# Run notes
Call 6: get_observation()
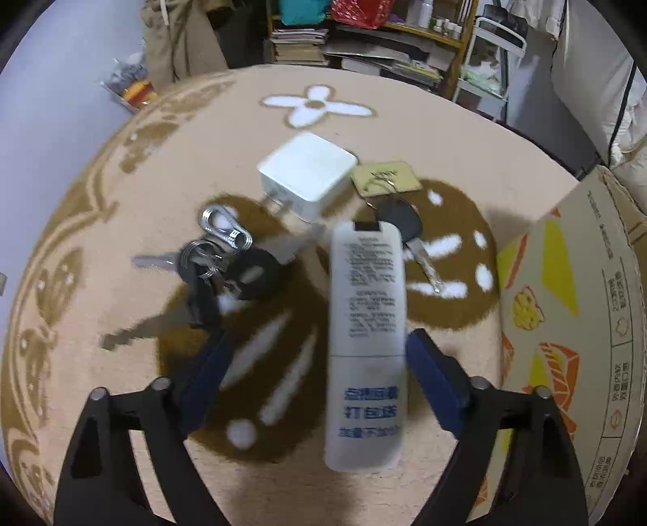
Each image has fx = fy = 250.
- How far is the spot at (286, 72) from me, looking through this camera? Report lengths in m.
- Roughly 0.272 m
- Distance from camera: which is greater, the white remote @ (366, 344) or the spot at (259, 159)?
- The spot at (259, 159)
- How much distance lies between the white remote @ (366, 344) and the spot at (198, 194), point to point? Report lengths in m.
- Roughly 0.154 m
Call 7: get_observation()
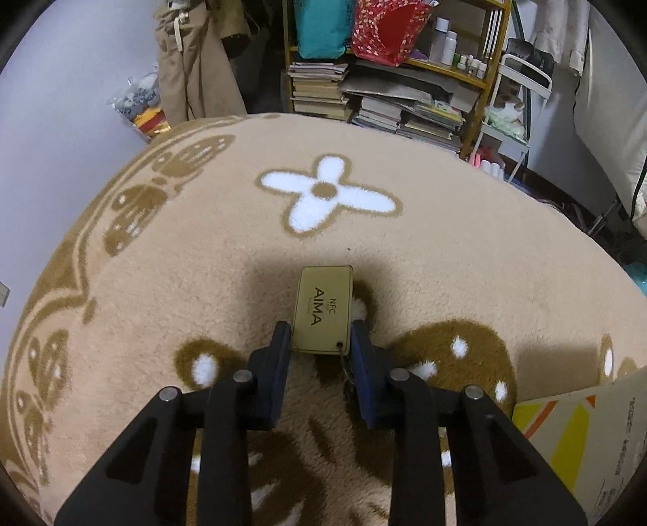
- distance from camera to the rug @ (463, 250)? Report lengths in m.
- Roughly 0.169 m
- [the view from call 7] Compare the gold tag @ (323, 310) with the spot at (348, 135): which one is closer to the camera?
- The gold tag @ (323, 310)
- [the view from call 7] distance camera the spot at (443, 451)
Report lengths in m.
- Roughly 0.097 m
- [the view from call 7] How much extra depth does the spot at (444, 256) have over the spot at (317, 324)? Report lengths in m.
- Roughly 0.045 m
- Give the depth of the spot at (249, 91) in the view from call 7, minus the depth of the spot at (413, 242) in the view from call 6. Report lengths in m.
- 0.666 m
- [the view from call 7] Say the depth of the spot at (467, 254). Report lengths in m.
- Roughly 0.167 m
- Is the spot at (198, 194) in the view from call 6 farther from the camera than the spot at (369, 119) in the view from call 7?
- No
